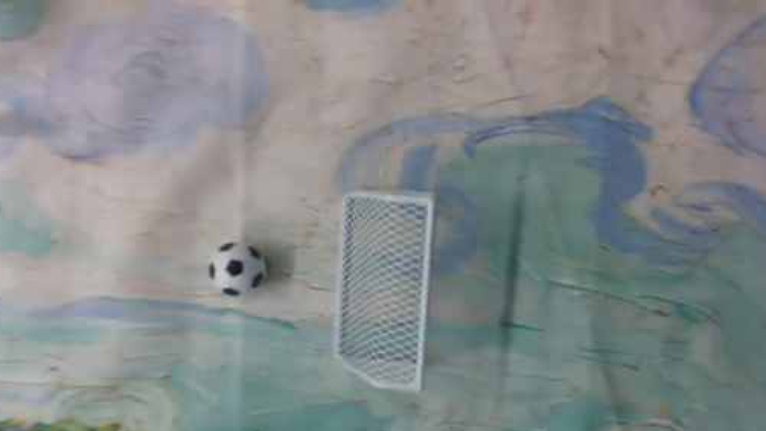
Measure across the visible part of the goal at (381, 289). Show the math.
Real size ≈ 5.8 cm
Edges: (338, 287), (428, 292)
Apparent size = √((428 − 338)² + (292 − 287)²) = 90 px
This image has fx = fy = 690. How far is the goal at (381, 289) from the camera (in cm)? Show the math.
Distance = focal length × real size / apparent size = 690 × 5.8 / 90 = 44.5 cm
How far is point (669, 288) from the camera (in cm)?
42.6
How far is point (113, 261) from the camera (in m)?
0.46
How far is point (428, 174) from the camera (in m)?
0.43
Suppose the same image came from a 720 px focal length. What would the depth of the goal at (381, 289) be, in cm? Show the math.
Distance = focal length × real size / apparent size = 720 × 5.8 / 90 = 46.4 cm
